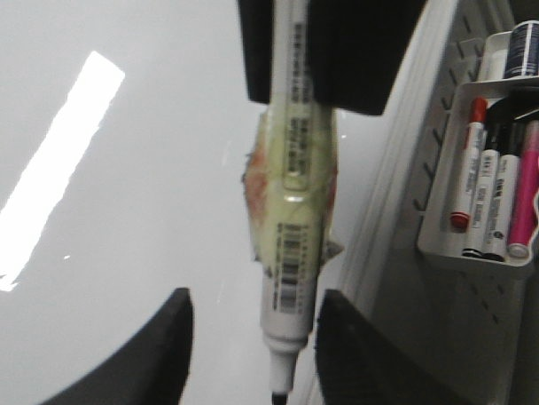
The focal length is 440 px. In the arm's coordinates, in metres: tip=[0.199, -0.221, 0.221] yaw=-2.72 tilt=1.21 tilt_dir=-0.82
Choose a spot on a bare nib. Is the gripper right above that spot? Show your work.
Bare nib: pixel (279, 400)
Where the gripper would land: (257, 322)
Gap right in the image ≈ -0.010 m, after correcting for the viewing angle (in raw pixels, the point is right of the landing spot)
Gap up in the image ≈ -0.012 m
Image right, in the arm's axes = (cos(yaw), sin(yaw)) = (cos(-2.72), sin(-2.72)) = (-0.912, -0.409)
Image up, in the arm's axes = (-sin(yaw), cos(yaw)) = (0.409, -0.912)
Move = gap right × image right + gap up × image up = -0.010 × (-0.912, -0.409) + (-0.012) × (0.409, -0.912) = (0.004, 0.015) m
New position = tip + move = (0.199, -0.221) + (0.004, 0.015) = (0.203, -0.206) m
Distance to move = √(0.004² + 0.015²) = 0.016 m
Lined up (within 0.02 m)? 0.016 < 0.02, so yes
